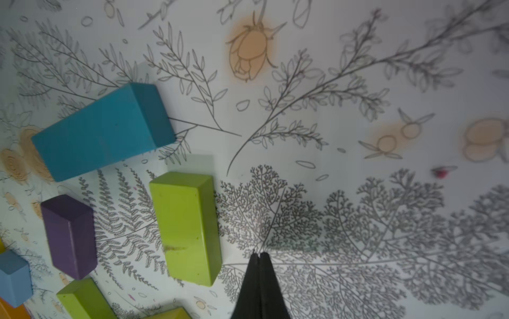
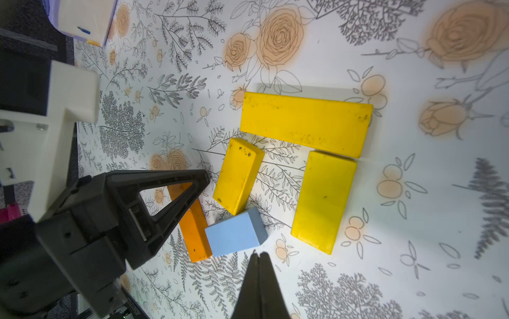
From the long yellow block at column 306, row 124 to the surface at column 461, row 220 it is 9.7 cm.
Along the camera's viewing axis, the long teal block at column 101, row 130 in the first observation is 9.1 cm out.
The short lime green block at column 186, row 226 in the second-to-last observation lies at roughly 9.4 cm from the camera.
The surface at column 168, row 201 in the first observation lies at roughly 9.3 cm from the camera.
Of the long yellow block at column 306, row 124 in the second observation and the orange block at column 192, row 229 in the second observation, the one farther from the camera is the orange block.
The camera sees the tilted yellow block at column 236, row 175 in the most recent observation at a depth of 15.5 cm.
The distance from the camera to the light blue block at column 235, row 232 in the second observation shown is 16.1 cm.
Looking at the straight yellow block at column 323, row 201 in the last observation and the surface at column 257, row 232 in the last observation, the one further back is the surface at column 257, row 232 in the last observation.
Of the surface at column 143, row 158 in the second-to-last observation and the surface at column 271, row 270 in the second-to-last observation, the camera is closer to the surface at column 271, row 270 in the second-to-last observation.
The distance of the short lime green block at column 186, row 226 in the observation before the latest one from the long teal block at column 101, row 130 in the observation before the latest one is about 6.4 cm.
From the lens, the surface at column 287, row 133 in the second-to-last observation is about 8.2 cm away.
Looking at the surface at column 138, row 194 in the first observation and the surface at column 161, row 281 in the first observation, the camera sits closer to the surface at column 138, row 194 in the first observation.
